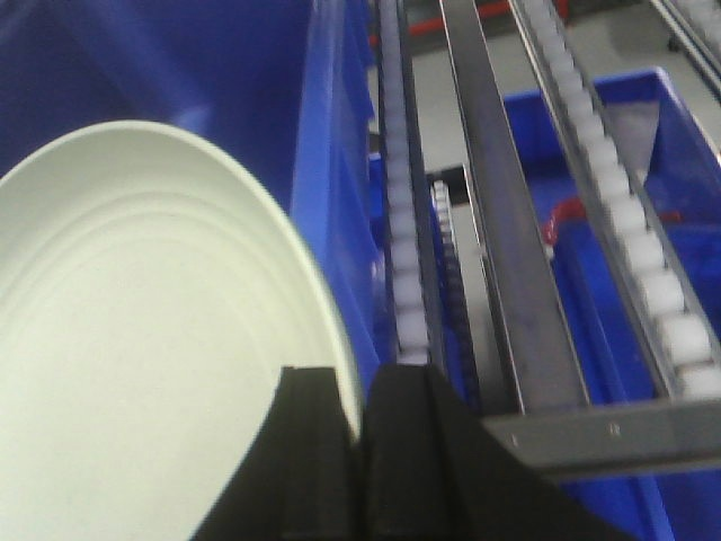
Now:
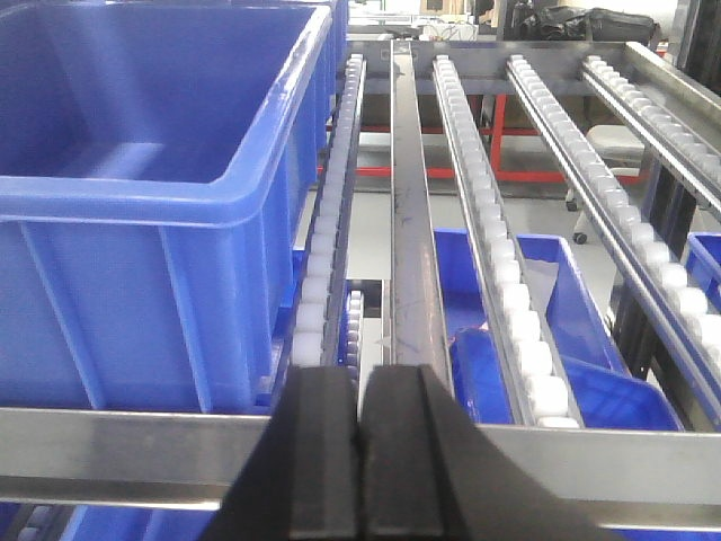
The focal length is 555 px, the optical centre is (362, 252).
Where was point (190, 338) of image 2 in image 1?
hidden
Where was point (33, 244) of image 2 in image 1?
hidden
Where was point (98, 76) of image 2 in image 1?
[125, 52]
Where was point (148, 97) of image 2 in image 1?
[180, 60]
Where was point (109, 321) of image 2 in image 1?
hidden
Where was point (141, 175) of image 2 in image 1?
hidden
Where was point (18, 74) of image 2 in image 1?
[50, 81]
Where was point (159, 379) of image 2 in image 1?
hidden
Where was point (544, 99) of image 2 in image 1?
out of view
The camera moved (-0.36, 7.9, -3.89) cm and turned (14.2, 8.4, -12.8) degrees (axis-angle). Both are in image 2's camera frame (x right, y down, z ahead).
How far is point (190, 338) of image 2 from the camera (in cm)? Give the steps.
In image 1: hidden, so can't triangulate
Estimated depth ≈ 30.9 cm
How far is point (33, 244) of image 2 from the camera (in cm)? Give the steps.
In image 1: hidden, so can't triangulate
Estimated depth ≈ 27.6 cm
